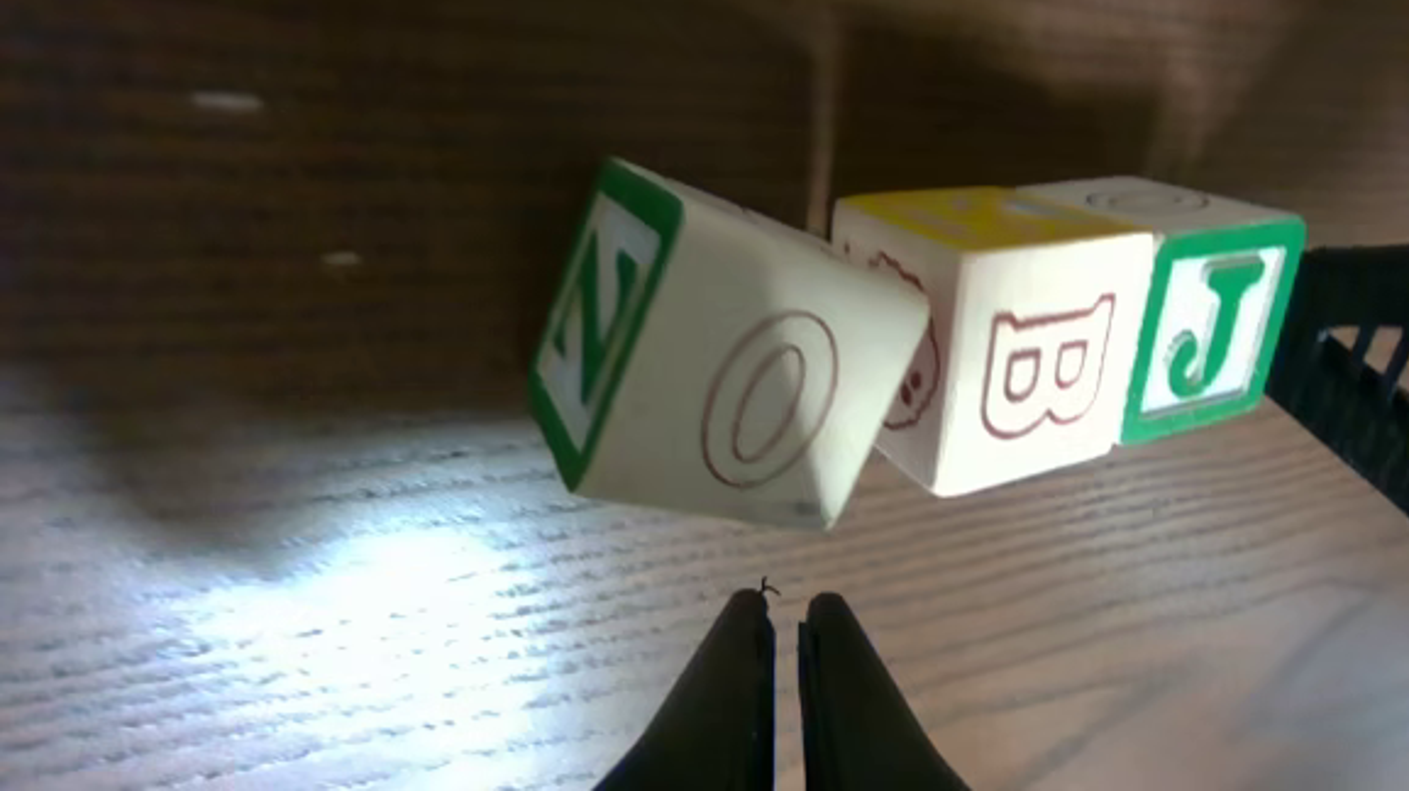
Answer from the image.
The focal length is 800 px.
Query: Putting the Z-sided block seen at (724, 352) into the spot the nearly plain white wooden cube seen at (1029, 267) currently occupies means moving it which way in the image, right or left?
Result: right
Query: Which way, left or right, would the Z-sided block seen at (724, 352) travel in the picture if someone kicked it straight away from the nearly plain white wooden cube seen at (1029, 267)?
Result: left
